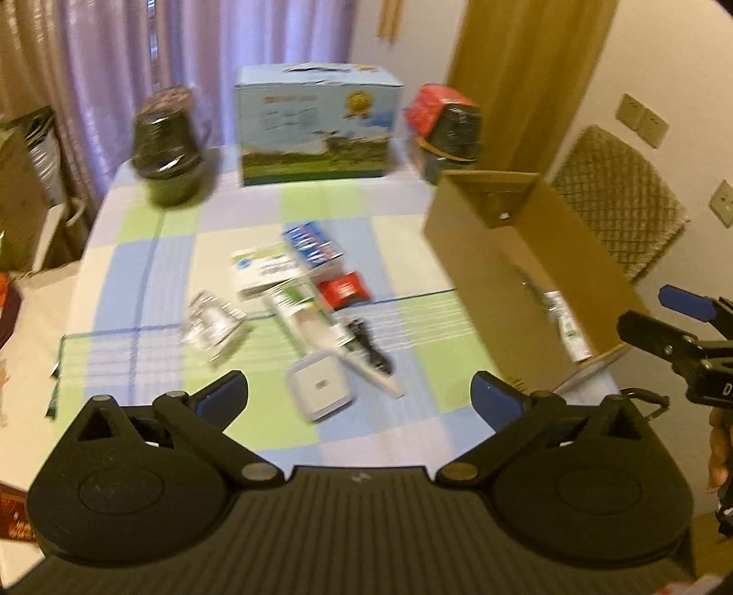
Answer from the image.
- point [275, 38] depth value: 1081mm
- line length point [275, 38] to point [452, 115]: 1026mm
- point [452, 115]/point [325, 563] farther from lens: point [452, 115]
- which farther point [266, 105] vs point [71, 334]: point [266, 105]
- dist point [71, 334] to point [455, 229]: 581mm
